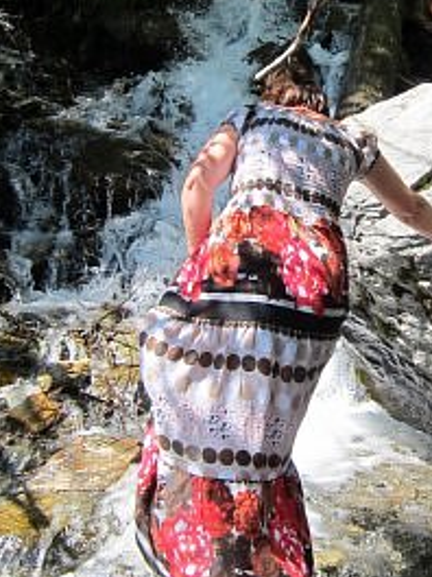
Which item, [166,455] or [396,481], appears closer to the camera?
[166,455]

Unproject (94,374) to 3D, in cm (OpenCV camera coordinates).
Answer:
(-68, 48, 597)

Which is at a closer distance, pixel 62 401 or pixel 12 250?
pixel 62 401

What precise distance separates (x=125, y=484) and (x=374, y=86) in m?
4.23

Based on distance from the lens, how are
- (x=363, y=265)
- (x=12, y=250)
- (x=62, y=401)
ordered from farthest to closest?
(x=12, y=250), (x=62, y=401), (x=363, y=265)

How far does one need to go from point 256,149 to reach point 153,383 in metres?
0.71

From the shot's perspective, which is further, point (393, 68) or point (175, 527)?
point (393, 68)

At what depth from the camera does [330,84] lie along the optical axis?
9.03 meters

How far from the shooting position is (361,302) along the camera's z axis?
443 cm

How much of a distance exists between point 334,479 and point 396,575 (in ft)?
2.58

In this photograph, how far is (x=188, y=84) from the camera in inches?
362

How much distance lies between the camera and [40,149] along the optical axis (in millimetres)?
7792

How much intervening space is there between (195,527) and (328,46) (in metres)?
7.39

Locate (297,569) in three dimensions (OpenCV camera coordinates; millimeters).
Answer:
(234, 784, 2964)

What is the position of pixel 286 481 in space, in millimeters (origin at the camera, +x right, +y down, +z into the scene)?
(207, 550, 3001)

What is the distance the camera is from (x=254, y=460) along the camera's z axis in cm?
287

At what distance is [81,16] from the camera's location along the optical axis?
30.9 feet

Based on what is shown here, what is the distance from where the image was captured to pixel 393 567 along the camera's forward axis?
3903 millimetres

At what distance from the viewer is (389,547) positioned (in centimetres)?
402

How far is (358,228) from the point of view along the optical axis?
14.0ft

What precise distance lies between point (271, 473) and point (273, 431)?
0.46 ft

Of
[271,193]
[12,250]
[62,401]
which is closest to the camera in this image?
[271,193]

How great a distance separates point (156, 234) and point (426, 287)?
366cm
